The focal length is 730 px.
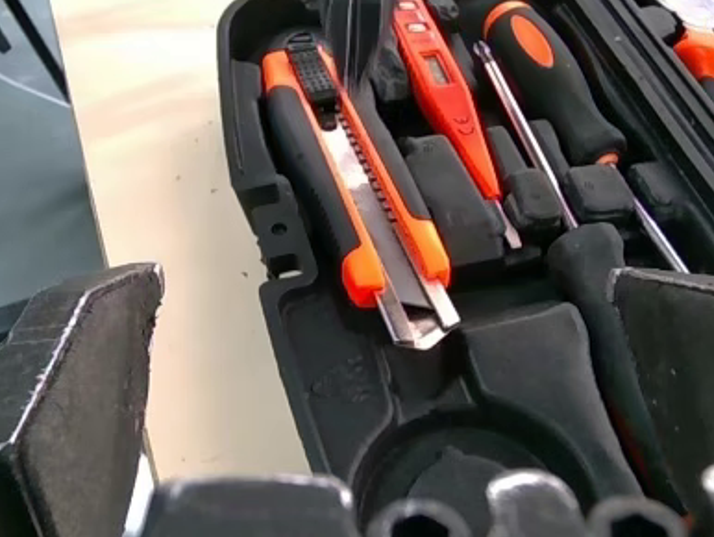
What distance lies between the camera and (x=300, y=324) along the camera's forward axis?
0.20m

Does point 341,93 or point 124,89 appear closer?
point 341,93

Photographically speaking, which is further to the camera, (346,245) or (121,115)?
(121,115)

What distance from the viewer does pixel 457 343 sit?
0.662 ft

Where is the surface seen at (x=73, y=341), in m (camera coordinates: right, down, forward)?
(-0.027, 0.007, 0.069)

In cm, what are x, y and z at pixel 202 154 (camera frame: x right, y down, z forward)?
(-5.7, -4.2, 27.2)

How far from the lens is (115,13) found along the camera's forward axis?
1.053 feet

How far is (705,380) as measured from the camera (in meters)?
0.08

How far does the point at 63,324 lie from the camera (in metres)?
0.07

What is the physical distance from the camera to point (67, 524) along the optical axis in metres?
0.07

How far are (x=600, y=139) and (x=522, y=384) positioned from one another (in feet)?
0.32

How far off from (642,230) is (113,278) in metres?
0.18

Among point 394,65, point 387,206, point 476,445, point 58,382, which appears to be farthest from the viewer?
point 394,65

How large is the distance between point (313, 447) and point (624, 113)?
159 mm

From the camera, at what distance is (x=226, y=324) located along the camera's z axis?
229 millimetres

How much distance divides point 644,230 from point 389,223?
0.258 ft

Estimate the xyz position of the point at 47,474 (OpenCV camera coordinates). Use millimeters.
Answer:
(-26, 18, 62)

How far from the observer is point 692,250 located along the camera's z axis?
8.87 inches

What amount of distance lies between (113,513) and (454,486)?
11.6cm

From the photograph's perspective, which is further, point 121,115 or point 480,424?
point 121,115

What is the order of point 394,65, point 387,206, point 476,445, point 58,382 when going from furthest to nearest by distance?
point 394,65 → point 387,206 → point 476,445 → point 58,382

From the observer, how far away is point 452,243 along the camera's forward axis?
0.22m

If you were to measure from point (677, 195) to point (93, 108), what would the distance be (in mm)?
215
